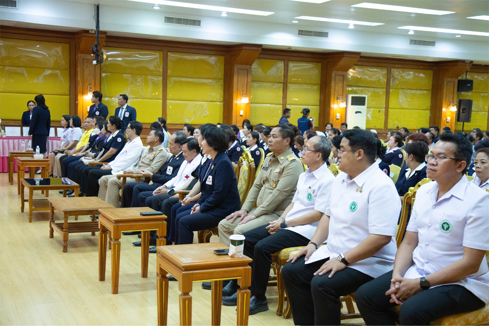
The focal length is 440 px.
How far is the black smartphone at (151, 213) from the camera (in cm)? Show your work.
Edges: (139, 214), (162, 212)
Real size parallel to the image plane ≈ 18.2 cm
Size in the image = √((162 − 139)² + (214 − 212)²) = 23 px
Distance = focal length × real size / size in the image = 440 × 18.2 / 23 = 348.2 cm
